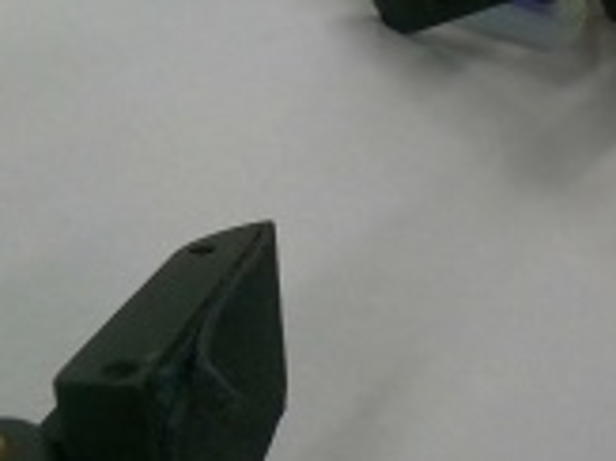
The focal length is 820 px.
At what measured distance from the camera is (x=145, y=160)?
0.607ft

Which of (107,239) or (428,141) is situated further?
(428,141)

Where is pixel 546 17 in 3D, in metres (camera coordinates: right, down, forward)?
(0.072, -0.065, 0.244)

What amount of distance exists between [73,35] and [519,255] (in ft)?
0.37

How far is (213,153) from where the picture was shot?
0.19m

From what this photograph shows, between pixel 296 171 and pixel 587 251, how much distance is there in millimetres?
76

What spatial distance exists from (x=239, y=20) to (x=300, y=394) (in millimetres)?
99

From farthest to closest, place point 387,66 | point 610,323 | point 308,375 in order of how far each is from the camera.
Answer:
point 387,66 → point 610,323 → point 308,375

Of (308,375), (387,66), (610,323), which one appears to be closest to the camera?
(308,375)

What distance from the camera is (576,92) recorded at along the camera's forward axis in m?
0.23

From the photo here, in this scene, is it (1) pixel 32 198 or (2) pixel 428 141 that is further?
(2) pixel 428 141

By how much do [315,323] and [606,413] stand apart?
0.227 ft

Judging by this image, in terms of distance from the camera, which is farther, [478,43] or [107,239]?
[478,43]

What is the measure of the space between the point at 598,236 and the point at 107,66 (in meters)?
0.12

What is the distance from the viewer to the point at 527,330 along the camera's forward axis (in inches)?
7.24

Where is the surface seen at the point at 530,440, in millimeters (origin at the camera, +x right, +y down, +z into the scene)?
(48, 45, 169)

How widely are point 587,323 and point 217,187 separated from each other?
0.09 meters

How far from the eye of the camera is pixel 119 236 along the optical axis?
0.17 m

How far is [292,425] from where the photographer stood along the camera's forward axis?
160mm

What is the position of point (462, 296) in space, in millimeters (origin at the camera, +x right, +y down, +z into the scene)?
(36, 15, 185)

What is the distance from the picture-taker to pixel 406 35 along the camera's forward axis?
0.23 meters

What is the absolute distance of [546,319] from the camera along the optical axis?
187 mm

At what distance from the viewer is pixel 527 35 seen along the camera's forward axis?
0.24m
